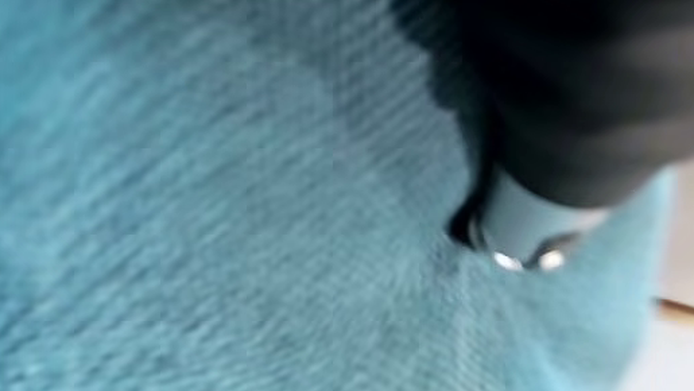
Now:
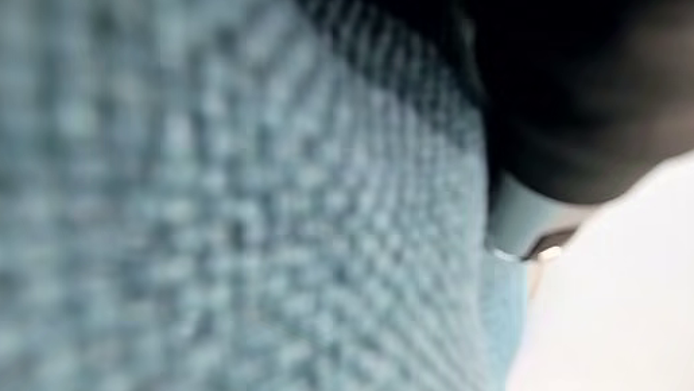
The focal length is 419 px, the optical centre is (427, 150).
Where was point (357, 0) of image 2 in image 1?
moved
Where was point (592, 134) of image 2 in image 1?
on the gripper
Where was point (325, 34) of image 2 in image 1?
moved
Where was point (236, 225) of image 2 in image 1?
moved
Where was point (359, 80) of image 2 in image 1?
moved
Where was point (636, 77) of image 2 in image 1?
on the gripper
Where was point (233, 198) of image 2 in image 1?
moved
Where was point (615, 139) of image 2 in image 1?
on the gripper
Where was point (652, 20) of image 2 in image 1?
on the gripper
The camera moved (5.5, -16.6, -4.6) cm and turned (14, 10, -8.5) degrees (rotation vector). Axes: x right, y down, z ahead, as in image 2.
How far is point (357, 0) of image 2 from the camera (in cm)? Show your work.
Match in image 1: it moved, so can't triangulate
Depth ≈ 5.7 cm
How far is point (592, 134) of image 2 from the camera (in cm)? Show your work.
Match in image 1: it moves with the camera, so can't triangulate
Depth ≈ 6.8 cm
